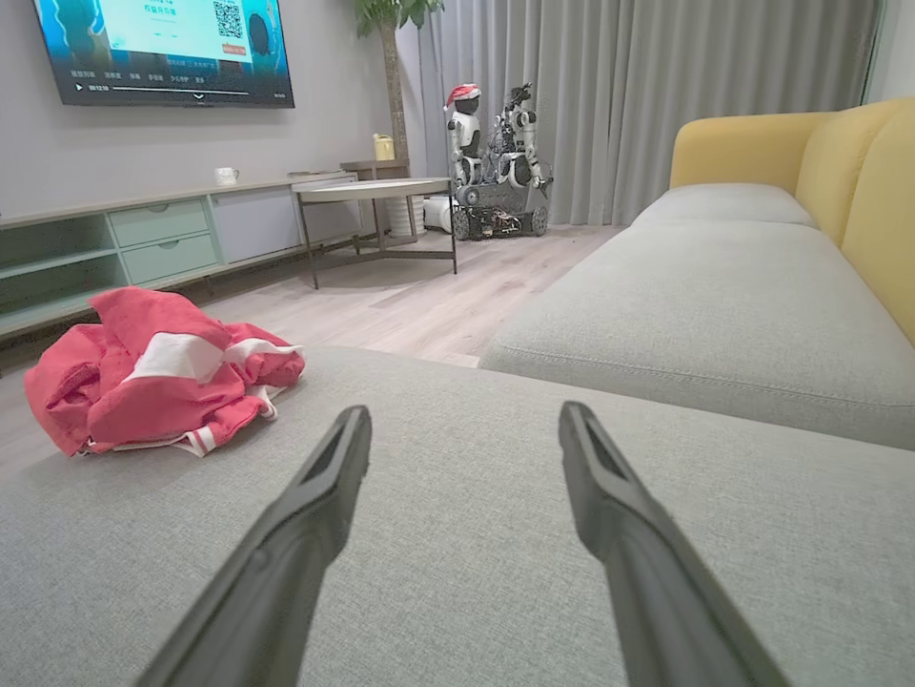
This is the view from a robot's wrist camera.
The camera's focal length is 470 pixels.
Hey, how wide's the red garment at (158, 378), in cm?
12.9 centimeters
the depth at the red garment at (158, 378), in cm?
36.4 centimeters
